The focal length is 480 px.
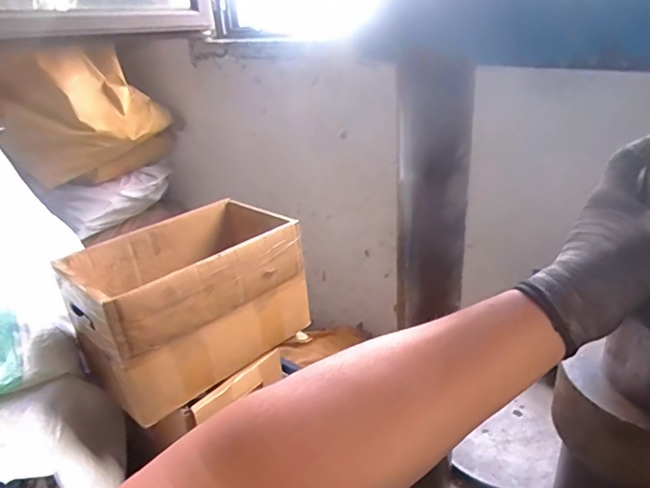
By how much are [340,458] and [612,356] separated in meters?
0.26

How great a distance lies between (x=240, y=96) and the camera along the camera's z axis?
4.253 ft

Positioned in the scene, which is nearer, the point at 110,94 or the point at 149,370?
the point at 149,370

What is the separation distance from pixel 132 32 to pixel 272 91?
35.0 cm

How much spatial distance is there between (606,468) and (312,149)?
100.1 cm

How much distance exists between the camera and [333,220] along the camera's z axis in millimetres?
1283

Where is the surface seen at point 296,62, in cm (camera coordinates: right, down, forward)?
(-6.5, -42.7, 114.8)

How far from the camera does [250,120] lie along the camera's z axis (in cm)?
133.2

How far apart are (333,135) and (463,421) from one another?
0.96 meters

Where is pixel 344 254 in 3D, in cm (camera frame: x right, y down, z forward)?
(5.5, 2.7, 130.6)

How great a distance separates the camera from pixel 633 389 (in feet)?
1.24

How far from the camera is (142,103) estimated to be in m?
1.38

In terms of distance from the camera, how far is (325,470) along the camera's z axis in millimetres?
267

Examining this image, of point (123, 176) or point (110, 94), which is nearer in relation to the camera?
point (110, 94)

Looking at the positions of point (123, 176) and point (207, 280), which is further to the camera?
point (123, 176)

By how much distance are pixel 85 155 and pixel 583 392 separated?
1.25 meters

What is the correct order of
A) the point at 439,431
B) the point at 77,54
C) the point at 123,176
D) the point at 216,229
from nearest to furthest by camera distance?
the point at 439,431, the point at 216,229, the point at 77,54, the point at 123,176

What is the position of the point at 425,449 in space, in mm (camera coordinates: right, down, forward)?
(61, 123, 286)

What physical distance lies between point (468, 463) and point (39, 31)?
1.13 metres

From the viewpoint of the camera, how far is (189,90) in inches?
52.15

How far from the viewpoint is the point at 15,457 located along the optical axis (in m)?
0.60

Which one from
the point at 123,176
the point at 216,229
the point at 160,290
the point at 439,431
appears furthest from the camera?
the point at 123,176

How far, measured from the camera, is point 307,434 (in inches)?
10.58
